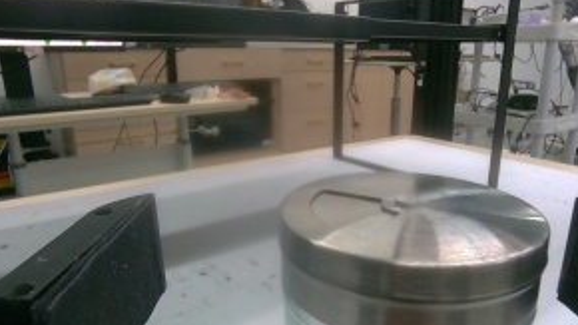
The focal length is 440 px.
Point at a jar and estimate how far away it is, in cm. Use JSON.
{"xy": [415, 248], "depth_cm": 6.6}
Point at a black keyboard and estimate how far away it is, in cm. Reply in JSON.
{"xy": [42, 104], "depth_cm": 118.9}
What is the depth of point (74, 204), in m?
0.370
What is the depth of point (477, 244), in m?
0.067
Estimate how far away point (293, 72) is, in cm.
293.5
